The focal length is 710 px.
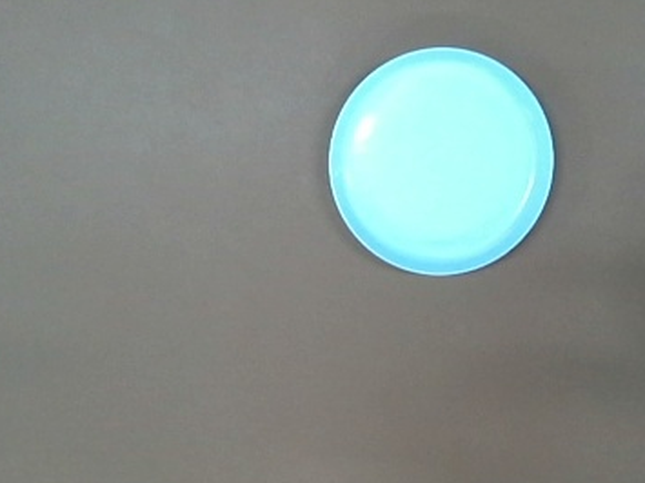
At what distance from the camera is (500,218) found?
1.948 feet

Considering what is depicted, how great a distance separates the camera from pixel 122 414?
672 millimetres

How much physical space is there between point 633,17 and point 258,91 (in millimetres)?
315

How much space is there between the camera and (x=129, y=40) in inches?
24.93

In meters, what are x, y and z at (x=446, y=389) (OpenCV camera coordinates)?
(0.112, 0.134, 0.623)

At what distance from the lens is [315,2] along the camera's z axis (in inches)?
23.87

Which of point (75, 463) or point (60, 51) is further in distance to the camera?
point (75, 463)

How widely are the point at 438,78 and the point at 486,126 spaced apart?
0.06 meters

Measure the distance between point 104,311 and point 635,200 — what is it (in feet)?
1.58

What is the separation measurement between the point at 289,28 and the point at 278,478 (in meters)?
0.40

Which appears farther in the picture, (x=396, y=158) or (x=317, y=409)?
(x=317, y=409)

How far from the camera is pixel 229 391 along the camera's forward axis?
2.144 ft

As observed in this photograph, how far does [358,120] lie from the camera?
23.67 inches

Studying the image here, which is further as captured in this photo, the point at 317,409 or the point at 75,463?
the point at 75,463

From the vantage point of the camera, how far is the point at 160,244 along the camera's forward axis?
649mm

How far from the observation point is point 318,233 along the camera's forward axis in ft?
2.05

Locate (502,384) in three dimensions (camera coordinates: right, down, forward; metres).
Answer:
(0.162, 0.128, 0.615)

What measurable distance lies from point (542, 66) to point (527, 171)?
0.09 m

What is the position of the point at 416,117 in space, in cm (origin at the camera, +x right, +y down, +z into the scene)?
(8.0, -10.3, 59.6)

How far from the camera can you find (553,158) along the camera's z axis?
0.58 meters

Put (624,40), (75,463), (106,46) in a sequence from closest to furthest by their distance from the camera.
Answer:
1. (624,40)
2. (106,46)
3. (75,463)

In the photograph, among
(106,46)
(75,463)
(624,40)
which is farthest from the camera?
(75,463)

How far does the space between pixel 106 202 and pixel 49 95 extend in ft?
0.34
